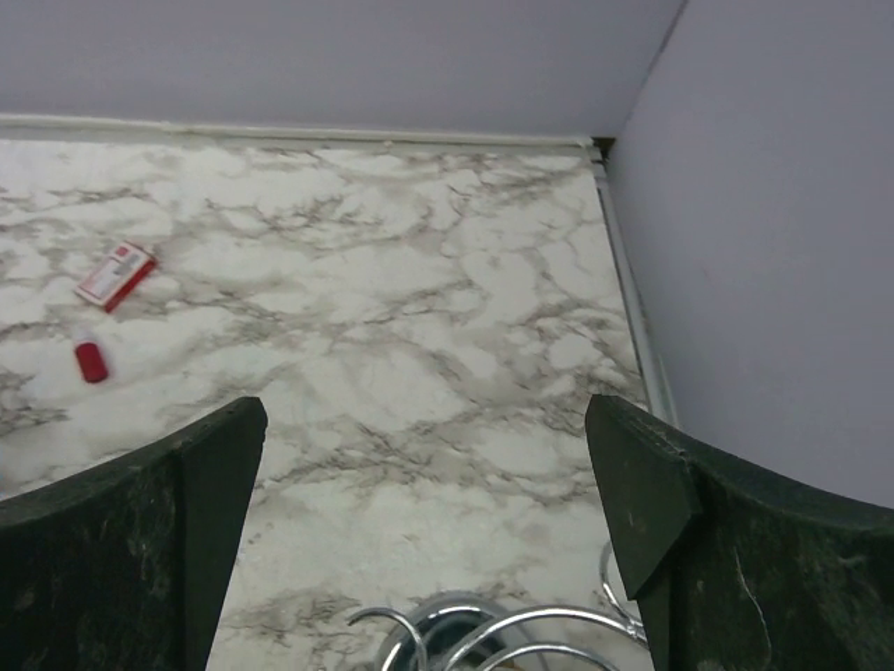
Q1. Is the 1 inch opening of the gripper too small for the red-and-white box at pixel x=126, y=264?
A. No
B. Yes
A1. B.

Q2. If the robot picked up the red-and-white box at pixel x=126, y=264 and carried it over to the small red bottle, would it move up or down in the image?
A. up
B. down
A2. B.

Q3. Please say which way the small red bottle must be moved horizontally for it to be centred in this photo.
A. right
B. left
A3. A.

